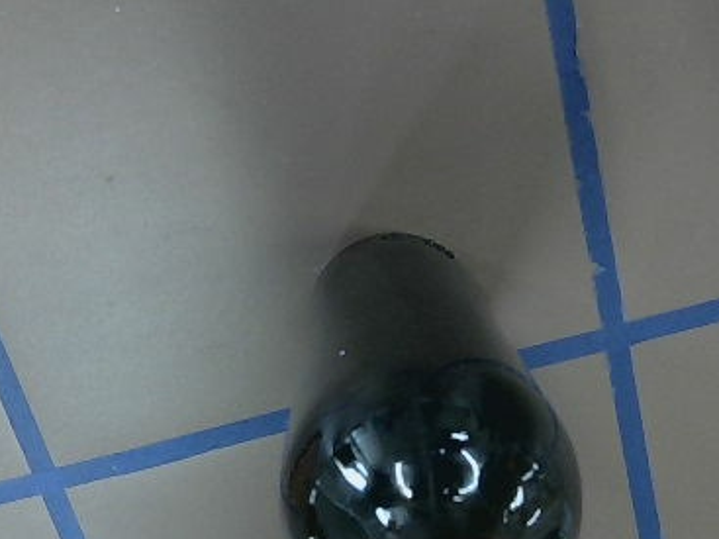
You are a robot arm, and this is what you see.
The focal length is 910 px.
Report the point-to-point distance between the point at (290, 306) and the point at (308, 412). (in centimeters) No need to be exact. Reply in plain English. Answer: Somewhere around 13 cm.
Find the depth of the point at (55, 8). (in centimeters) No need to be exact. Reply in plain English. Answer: Roughly 33 cm from the viewpoint.
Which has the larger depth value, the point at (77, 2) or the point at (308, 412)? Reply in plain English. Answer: It would be the point at (77, 2).
